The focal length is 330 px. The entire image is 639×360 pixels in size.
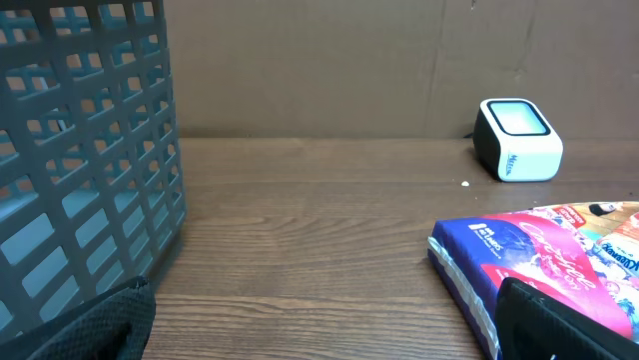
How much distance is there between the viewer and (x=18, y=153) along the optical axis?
0.157 meters

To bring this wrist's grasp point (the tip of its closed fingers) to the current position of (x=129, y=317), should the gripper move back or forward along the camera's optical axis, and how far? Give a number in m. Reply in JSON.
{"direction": "back", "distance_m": 0.018}

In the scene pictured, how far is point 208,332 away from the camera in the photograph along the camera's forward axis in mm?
275

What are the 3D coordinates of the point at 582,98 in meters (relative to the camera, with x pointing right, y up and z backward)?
(0.482, 0.152, -0.590)

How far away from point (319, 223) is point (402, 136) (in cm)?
32.4

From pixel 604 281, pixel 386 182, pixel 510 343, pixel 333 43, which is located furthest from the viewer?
pixel 333 43

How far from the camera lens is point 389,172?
51.6cm

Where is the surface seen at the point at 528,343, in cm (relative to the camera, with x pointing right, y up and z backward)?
(5.0, -3.9, -7.8)

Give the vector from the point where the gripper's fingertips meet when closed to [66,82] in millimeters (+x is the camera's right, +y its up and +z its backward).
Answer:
(-141, 88, -83)

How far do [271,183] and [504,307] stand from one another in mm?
424

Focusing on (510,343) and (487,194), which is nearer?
(510,343)

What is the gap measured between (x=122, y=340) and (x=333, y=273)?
268 millimetres

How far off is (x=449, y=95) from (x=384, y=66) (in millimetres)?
134

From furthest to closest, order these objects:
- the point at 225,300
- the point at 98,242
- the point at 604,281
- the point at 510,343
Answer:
the point at 225,300 → the point at 604,281 → the point at 98,242 → the point at 510,343

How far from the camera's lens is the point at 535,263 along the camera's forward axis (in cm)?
25.7

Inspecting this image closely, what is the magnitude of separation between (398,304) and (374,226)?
11.6 centimetres

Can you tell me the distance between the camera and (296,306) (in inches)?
11.71

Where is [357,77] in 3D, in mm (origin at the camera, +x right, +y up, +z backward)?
(68, 188, -591)

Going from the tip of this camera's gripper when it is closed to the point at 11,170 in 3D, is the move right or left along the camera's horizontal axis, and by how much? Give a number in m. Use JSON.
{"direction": "left", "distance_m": 0.148}

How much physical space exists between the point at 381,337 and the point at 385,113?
17.51 inches

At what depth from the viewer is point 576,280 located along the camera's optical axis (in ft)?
0.794

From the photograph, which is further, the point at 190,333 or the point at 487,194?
the point at 487,194

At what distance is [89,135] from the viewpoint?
200 mm

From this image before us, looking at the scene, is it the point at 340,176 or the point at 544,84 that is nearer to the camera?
the point at 340,176

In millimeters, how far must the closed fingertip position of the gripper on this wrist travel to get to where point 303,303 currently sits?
220

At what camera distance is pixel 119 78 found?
0.729 feet

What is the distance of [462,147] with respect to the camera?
0.586 metres
